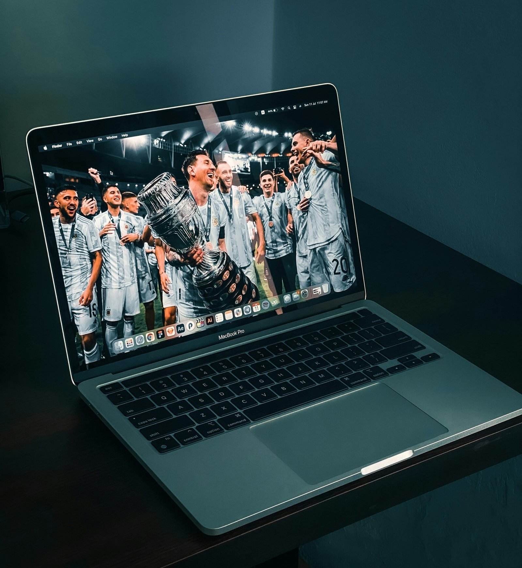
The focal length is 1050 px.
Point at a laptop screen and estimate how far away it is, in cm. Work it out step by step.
Location: (195, 221)
Edge pixels: (53, 260), (347, 180)
Size in pixels = √((347 − 53)² + (260 − 180)²) = 305 px
True size ≈ 25.7 cm
Distance from the camera = focal length × true size / size in pixels = 1050 × 25.7 / 305 = 88.5 cm
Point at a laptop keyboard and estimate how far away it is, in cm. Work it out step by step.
Location: (264, 380)
Edge pixels: (128, 417), (420, 343)
Size in pixels = √((420 − 128)² + (417 − 343)²) = 301 px
True size ≈ 24.4 cm
Distance from the camera = focal length × true size / size in pixels = 1050 × 24.4 / 301 = 85.1 cm
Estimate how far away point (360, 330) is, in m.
0.919
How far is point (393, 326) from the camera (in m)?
0.926
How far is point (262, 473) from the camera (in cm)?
75.5
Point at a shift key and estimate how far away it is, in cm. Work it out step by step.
Location: (167, 427)
Edge pixels: (142, 433), (191, 419)
Size in pixels = √((191 − 142)² + (433 − 419)²) = 51 px
True size ≈ 3.9 cm
Distance from the camera = focal length × true size / size in pixels = 1050 × 3.9 / 51 = 80.3 cm
